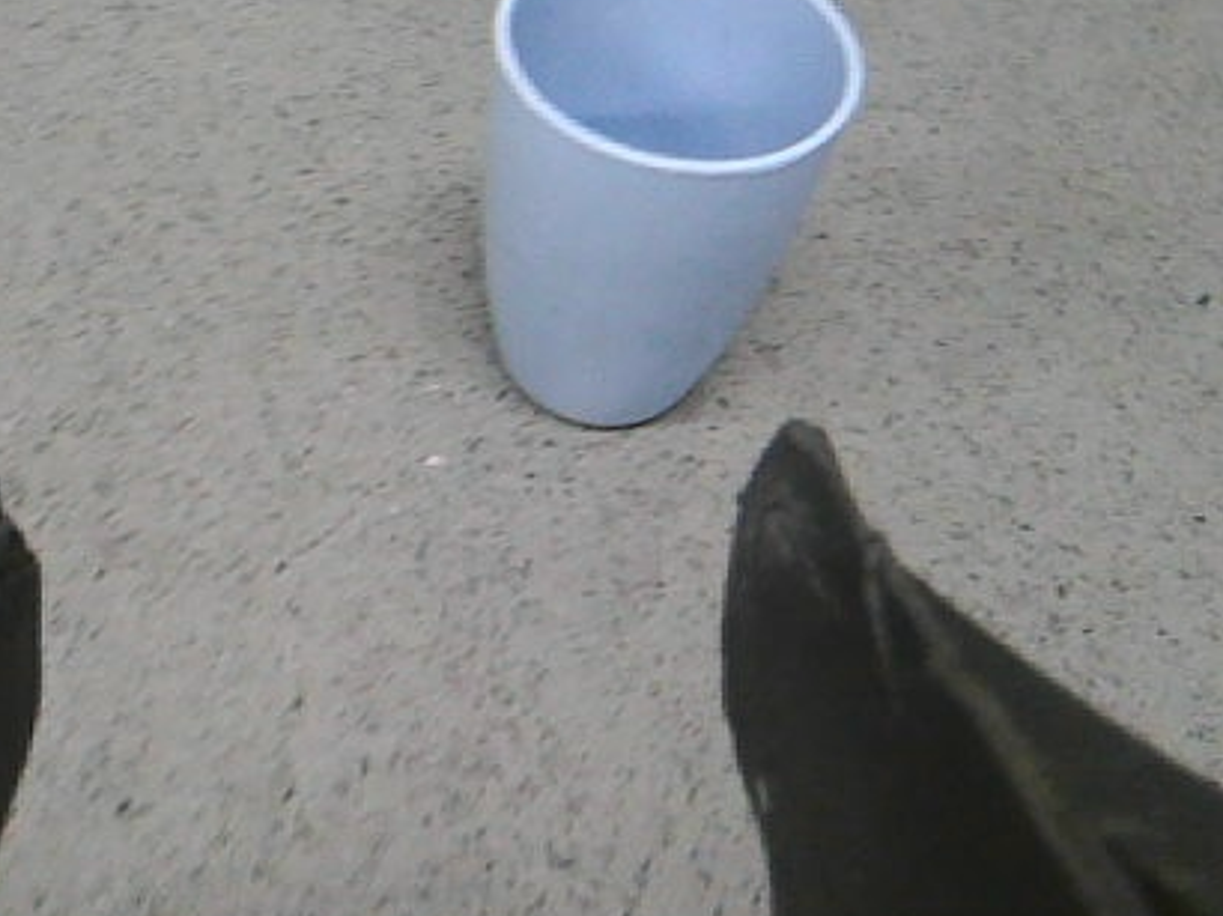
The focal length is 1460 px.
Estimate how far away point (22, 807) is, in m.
0.300
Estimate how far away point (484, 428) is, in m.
0.371
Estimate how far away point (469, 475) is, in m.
0.361
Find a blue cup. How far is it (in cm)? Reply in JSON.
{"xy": [684, 79], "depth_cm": 36.1}
